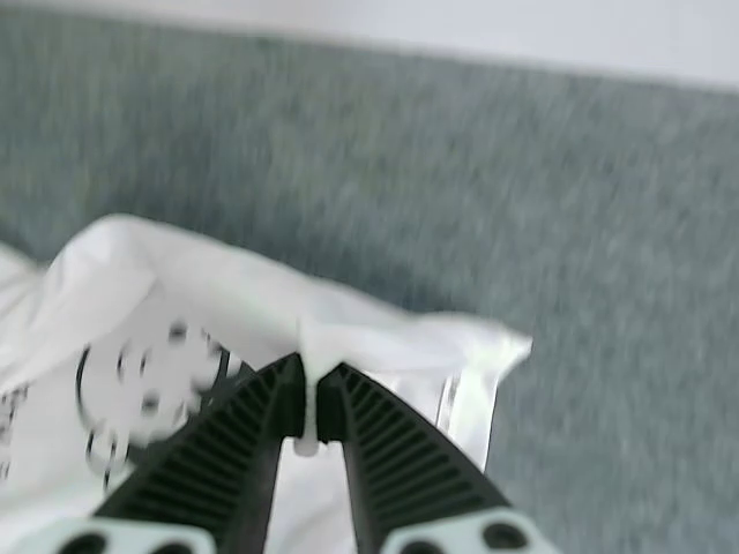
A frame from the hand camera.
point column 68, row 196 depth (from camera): 0.36 m
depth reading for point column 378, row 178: 0.33 m
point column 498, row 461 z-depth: 0.27 m
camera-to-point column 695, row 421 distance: 0.26 m
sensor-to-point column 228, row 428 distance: 0.10 m
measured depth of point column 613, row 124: 0.32 m
